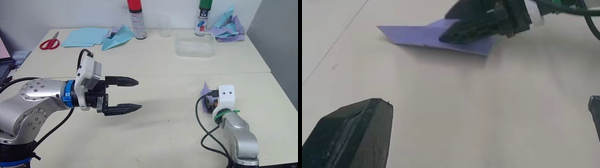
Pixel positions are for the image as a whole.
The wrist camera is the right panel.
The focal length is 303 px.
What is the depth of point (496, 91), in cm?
31.3
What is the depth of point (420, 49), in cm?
36.5
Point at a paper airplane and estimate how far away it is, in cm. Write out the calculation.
Pixel: (419, 35)
Opposite edges: (433, 48), (437, 20)
Size in pixels = √((437 − 433)² + (48 − 20)²) = 28 px
Physical size ≈ 3.3 cm
Distance = focal length × physical size ÷ size in pixels = 303 × 3.3 ÷ 28 = 35.7 cm
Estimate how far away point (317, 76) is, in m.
0.338
